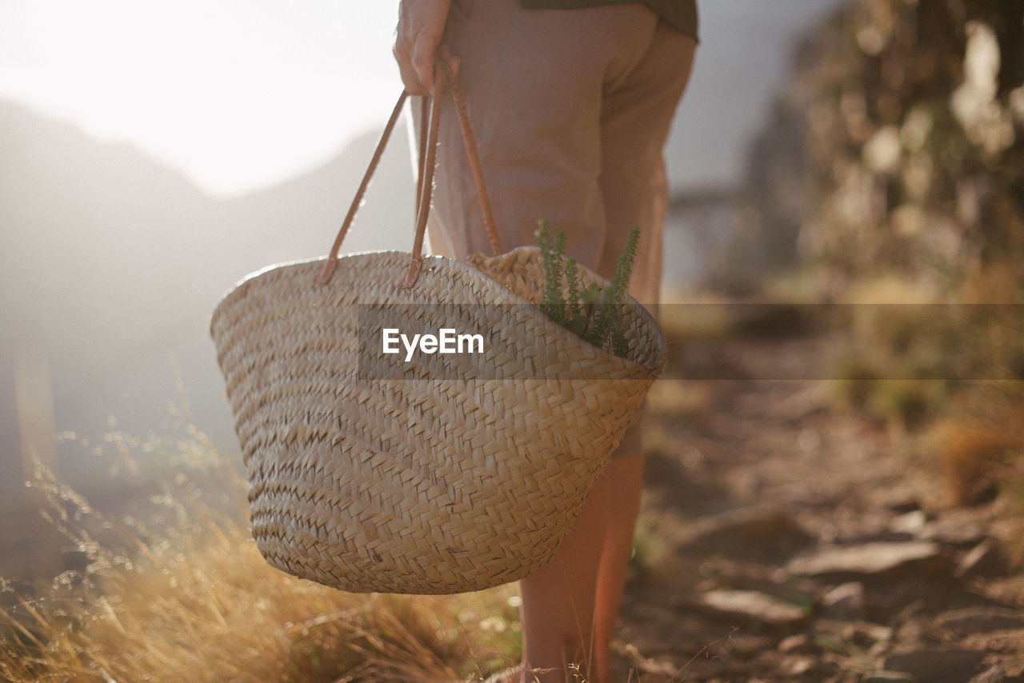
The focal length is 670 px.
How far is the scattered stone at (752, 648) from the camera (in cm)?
156.3
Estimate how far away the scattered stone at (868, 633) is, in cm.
158.6
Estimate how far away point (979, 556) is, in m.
1.81
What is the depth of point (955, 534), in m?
2.04
